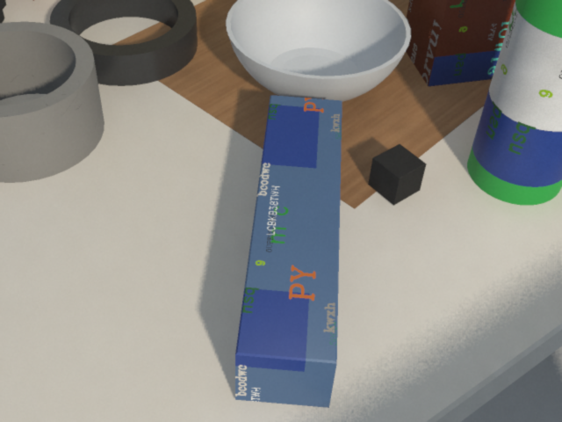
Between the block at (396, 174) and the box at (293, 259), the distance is 101 millimeters.
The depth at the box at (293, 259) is 344 millimeters.
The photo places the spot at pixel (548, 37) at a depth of 358 millimeters.
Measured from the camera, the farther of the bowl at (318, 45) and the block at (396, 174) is the bowl.
